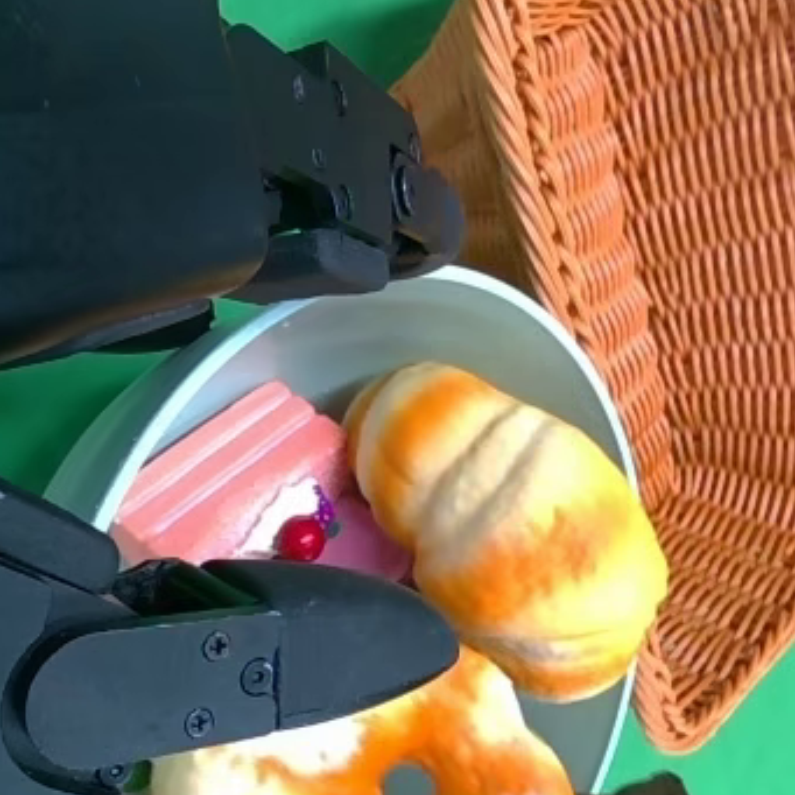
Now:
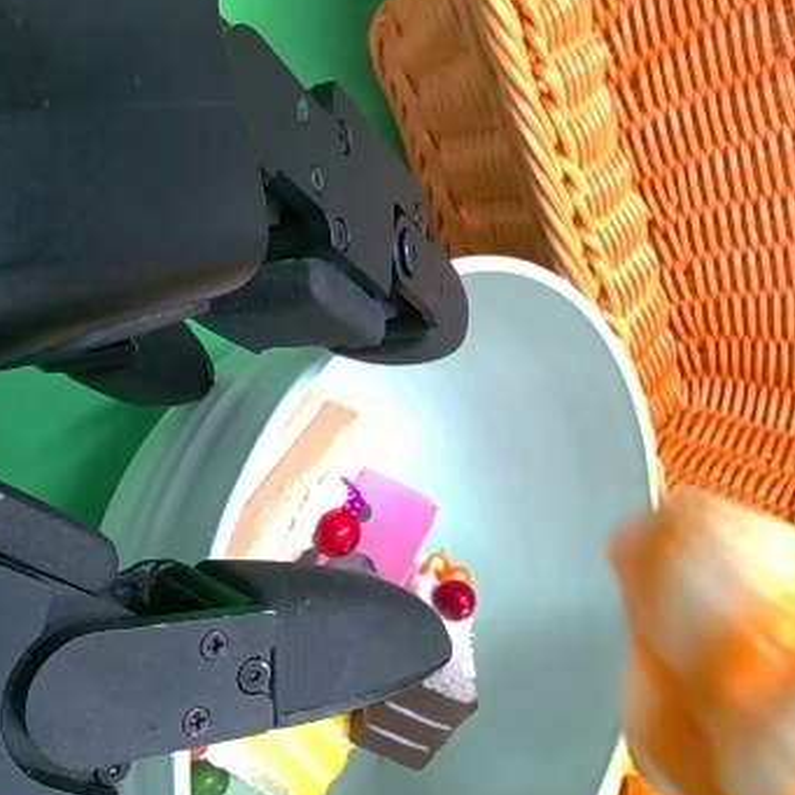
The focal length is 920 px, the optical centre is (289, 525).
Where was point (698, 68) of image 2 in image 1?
[705, 165]
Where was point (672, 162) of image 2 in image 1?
[676, 252]
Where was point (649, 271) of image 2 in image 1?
[647, 358]
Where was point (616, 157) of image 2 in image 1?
[621, 244]
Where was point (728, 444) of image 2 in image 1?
[718, 535]
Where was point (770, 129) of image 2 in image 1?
[774, 228]
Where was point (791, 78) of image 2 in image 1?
out of view
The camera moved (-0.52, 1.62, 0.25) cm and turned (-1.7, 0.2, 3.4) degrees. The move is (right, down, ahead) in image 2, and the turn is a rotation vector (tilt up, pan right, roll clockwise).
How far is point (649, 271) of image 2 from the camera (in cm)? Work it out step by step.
Match in image 1: (647, 358)
Lens distortion: small
With the camera's turn undone = (647, 358) rotated by (1.7, -0.2, -3.4) degrees = (634, 309)
Disparity in y = 309 - 271 = 38 px
Pixels from centre = 309 - 525 = -216 px
Depth = (focal length * move down - pixels from centre * move ahead) / disparity = (920 * 1.62 - (-216) * 0.25) / 38 = (1490.4 - (-54)) / 38 = 1544.4 / 38 = 40.6 cm
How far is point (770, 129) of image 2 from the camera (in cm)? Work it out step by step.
Match in image 1: (774, 228)
Lens distortion: too large to triangulate
Depth ≈ 37.1 cm
